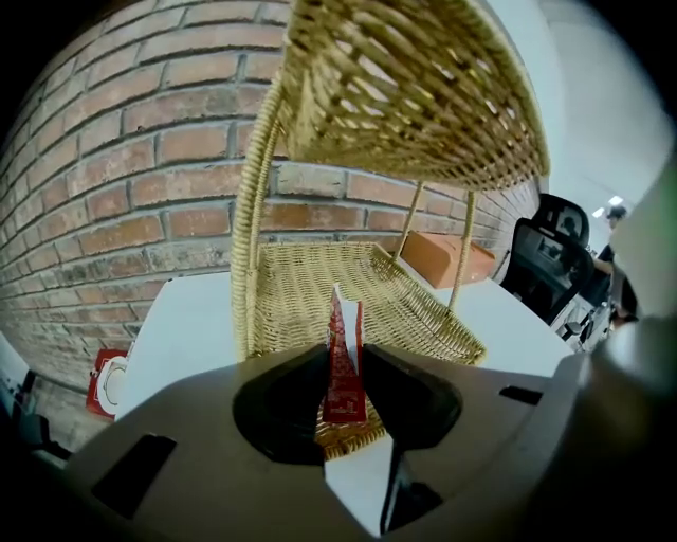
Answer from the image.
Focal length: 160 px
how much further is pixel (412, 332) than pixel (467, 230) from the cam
5.3 centimeters
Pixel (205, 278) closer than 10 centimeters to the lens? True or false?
False
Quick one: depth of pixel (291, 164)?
21.6 centimeters
